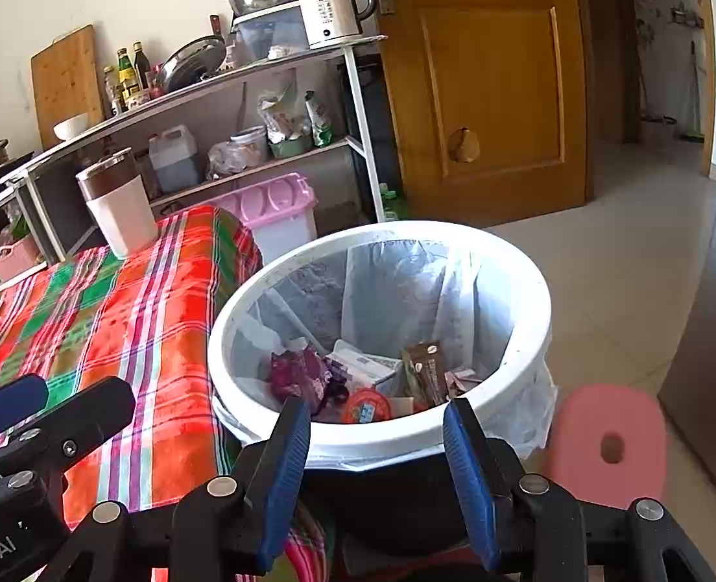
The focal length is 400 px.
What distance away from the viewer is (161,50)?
1.133 meters

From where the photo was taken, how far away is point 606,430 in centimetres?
48.2

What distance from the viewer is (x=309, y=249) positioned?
36.6 cm

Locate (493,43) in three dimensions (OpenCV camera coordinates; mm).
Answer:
(432, -818, 1071)

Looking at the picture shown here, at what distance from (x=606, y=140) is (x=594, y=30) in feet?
2.507

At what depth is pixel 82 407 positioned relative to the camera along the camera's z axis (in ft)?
0.328

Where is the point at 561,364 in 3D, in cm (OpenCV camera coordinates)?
(47.6, 16.7, 83.6)

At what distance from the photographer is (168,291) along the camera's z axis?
0.359 metres

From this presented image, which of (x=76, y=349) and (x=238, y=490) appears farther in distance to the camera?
(x=76, y=349)

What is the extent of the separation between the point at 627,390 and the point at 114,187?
796 millimetres

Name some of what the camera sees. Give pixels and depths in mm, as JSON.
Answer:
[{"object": "pink stool", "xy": [609, 446], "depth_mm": 469}]

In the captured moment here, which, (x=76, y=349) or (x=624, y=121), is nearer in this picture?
(x=76, y=349)

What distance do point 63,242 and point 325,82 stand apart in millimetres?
1048

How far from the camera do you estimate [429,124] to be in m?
1.195

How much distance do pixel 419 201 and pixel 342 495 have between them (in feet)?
3.828

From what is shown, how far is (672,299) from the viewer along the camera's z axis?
0.917 m

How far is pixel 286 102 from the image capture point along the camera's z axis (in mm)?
1163

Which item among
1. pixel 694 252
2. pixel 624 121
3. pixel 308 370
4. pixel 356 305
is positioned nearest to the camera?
pixel 308 370
